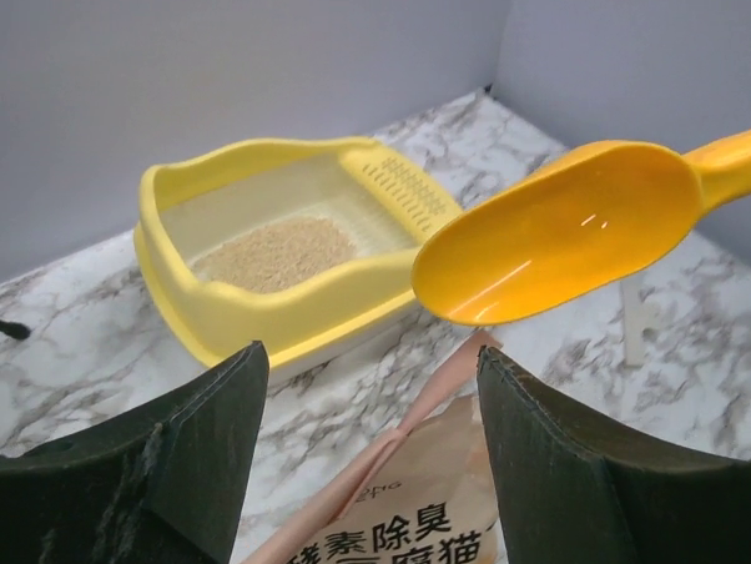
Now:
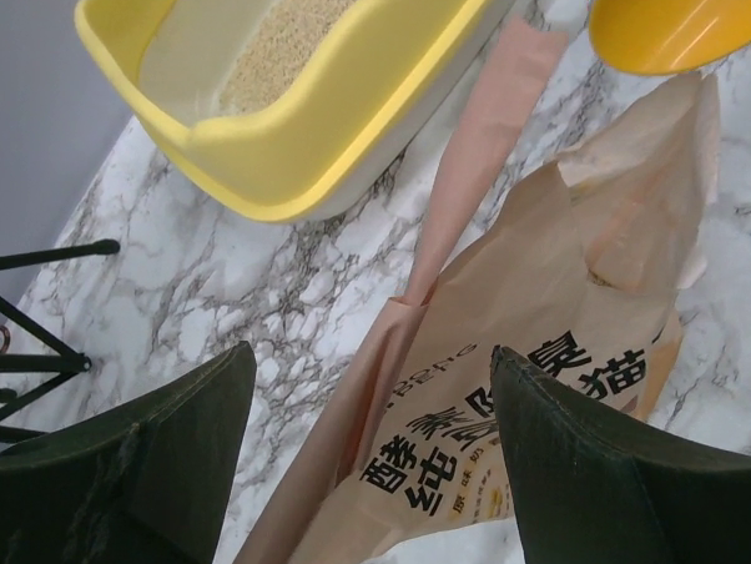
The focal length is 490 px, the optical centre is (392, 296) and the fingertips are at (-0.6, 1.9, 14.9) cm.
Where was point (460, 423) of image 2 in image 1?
[355, 552]
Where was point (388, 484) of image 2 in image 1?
out of view
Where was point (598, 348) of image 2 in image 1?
[456, 522]
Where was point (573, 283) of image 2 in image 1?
[458, 469]
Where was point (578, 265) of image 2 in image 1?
[463, 459]
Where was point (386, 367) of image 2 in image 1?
[373, 470]
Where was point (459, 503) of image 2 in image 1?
out of view
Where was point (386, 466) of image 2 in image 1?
out of view
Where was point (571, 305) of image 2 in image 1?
[453, 482]
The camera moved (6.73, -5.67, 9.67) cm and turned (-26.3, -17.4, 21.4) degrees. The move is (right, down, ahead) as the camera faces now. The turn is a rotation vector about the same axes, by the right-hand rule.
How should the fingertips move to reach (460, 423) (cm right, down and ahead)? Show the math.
In image 1: (355, 552)
Lens distortion: small
With the camera's turn undone = (355, 552) rotated by (26.3, 17.4, -21.4) degrees = (551, 285)
Shift in y = 285 - 423 = -138 px
Pixels from centre = 285 - 296 = -11 px
Depth = (focal length * move down - pixels from centre * move ahead) / shift = (490 * (-5.67) - (-11) * 9.67) / (-138) = (-2778.3 - (-106.37)) / (-138) = -2671.93 / (-138) = 19.4 cm
Right of the camera = (x - centre x) * depth / focal length = (460 - 392) * 19.4 / 490 = 2.7 cm
Down from the camera = (y - centre y) * depth / focal length = (423 - 296) * 19.4 / 490 = 5.0 cm
Offset = (right, down, depth) - fingertips = (2.7, 5.0, 19.4) - (-0.6, 1.9, 14.9) = (3.3, 3.1, 4.5) cm
Would closing now pinch that exact spot? no
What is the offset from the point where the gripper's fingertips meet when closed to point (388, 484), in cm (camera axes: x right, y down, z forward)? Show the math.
In image 1: out of view, so can't triangulate
Depth by eye: about 19.1 cm
Right of the camera = (x - centre x) * depth / focal length = (388 - 392) * 19.1 / 490 = -0.2 cm
Down from the camera = (y - centre y) * depth / focal length = (484 - 296) * 19.1 / 490 = 7.3 cm
Offset = (right, down, depth) - fingertips = (-0.2, 7.3, 19.1) - (-0.6, 1.9, 14.9) = (0.4, 5.4, 4.2) cm
Would closing now pinch that exact spot? no
